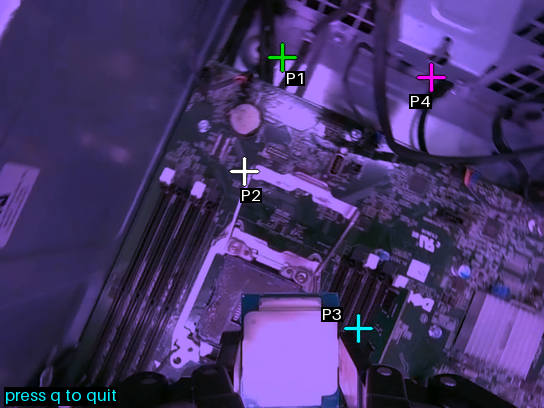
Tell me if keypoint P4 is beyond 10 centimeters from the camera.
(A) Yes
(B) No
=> A
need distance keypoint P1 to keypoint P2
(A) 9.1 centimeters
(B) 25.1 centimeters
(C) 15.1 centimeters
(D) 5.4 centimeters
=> A
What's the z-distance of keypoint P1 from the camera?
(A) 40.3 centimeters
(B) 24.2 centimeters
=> B
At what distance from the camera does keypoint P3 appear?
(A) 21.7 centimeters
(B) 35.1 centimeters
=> A
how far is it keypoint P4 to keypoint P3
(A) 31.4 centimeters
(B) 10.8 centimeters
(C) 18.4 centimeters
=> C
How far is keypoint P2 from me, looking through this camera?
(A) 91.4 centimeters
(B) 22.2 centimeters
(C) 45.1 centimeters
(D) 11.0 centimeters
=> B
